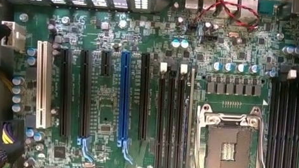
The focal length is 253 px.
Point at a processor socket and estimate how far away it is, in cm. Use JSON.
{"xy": [229, 150], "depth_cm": 27.9}
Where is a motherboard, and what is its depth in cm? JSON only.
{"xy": [108, 111], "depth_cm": 26.8}
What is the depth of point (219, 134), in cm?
27.6
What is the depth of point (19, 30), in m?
0.24
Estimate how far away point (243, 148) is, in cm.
28.0
